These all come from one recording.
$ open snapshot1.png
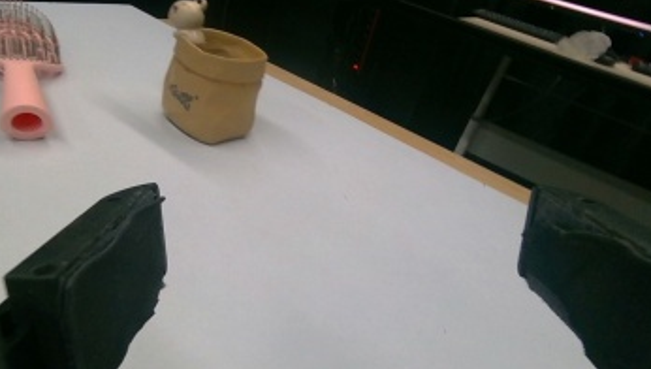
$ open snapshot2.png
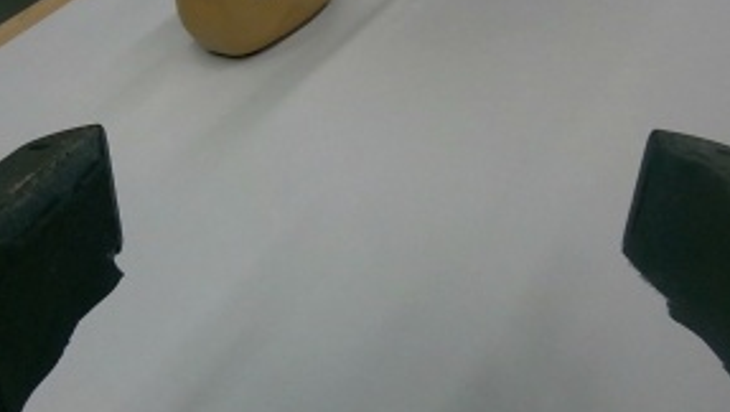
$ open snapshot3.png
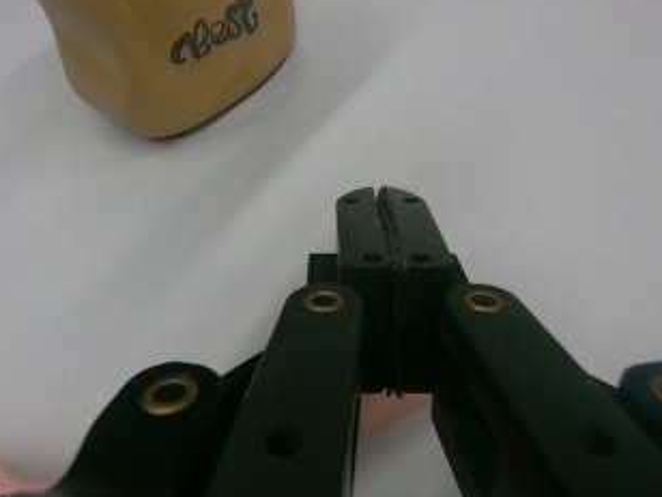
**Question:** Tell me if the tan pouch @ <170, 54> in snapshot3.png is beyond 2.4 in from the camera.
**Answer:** yes

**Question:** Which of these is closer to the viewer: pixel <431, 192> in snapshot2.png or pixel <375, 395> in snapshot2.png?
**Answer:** The nearer to the camera, of pixel <431, 192> in snapshot2.png and pixel <375, 395> in snapshot2.png, is pixel <375, 395> in snapshot2.png.

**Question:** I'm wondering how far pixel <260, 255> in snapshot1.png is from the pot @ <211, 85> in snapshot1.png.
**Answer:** Going straight from the pot @ <211, 85> in snapshot1.png to pixel <260, 255> in snapshot1.png covers 5.7 in.

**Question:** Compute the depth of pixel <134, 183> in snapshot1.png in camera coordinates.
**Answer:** Pixel <134, 183> in snapshot1.png appears at a camera distance of 10.7 in.

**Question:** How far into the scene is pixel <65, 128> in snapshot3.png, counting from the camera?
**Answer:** Relative to the camera, pixel <65, 128> in snapshot3.png sits at a depth of 7.2 in.

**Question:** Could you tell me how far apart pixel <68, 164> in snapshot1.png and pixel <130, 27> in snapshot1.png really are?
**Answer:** A straight line from pixel <68, 164> in snapshot1.png to pixel <130, 27> in snapshot1.png would be 13.9 in long.

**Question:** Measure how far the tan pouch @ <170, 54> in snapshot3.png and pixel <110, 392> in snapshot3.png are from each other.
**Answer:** As the crow flies, the tan pouch @ <170, 54> in snapshot3.png to pixel <110, 392> in snapshot3.png is 3.9 in.

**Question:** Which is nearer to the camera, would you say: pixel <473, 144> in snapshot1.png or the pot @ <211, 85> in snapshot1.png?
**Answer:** Of pixel <473, 144> in snapshot1.png and the pot @ <211, 85> in snapshot1.png, the one in front from the camera's view is the pot @ <211, 85> in snapshot1.png.

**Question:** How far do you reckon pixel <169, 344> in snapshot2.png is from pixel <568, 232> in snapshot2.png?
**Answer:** Pixel <169, 344> in snapshot2.png and pixel <568, 232> in snapshot2.png sit about 5.1 in from each other.

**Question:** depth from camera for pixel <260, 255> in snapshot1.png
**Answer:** The estimated depth of pixel <260, 255> in snapshot1.png from the camera is 9.9 in.

